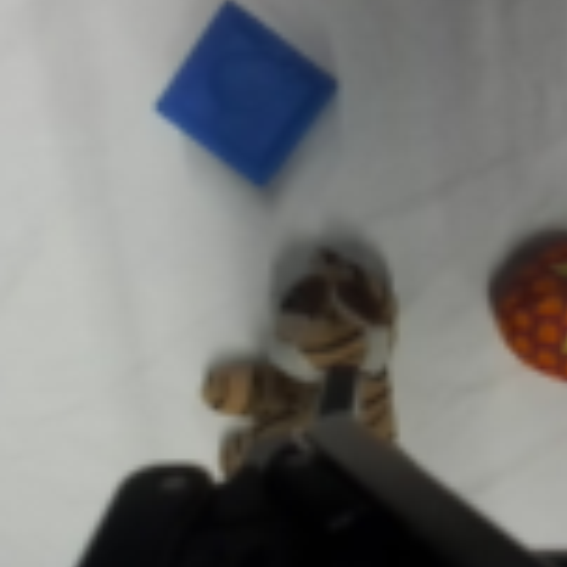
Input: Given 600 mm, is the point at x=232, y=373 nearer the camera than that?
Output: yes
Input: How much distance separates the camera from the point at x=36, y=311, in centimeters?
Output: It's 38.4 cm away.
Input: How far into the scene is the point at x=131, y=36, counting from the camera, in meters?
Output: 0.345 m from the camera.
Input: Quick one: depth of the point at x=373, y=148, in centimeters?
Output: It's roughly 34.4 cm from the lens.
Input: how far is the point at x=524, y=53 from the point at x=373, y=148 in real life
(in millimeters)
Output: Close to 89 mm.
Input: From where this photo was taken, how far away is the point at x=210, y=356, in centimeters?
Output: Estimated at 38.0 cm.
